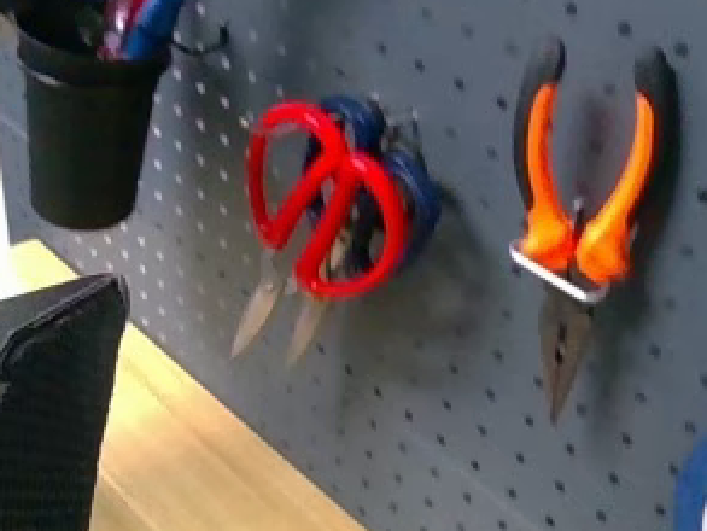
How wide is the black cup near x=85, y=104 from the gripper's point of view? No need to be exact. Spell it out.
Answer:
six centimetres
I need to know which of the black cup near x=85, y=104 and the orange-and-black-handled pliers near x=580, y=257 is farther from the camera.
Answer:
the black cup
